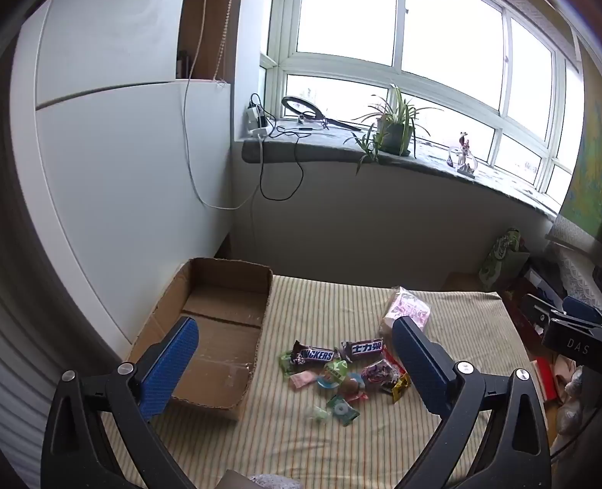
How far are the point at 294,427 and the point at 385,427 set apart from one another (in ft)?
0.419

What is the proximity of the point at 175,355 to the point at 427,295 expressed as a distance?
0.512 m

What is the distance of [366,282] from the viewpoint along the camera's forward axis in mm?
959

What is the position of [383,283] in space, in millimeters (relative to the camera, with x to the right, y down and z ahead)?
(351, 165, 958)

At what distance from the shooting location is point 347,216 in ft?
2.640

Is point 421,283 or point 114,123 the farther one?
point 421,283

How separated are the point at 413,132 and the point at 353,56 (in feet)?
2.620

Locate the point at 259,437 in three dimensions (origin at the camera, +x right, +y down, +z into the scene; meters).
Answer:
(-0.051, 0.246, 0.225)

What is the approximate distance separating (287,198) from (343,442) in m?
0.705

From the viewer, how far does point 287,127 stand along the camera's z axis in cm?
94.9

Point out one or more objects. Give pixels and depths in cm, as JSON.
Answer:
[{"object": "cardboard box", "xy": [219, 333], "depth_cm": 35.2}]

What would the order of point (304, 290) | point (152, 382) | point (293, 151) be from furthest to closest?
point (293, 151)
point (304, 290)
point (152, 382)

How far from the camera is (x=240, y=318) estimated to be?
0.382m

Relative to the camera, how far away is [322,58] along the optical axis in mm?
1058

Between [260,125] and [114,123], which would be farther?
[260,125]

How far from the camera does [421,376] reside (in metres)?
0.074

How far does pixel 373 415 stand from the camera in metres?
0.258

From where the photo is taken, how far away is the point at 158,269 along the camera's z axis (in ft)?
1.341
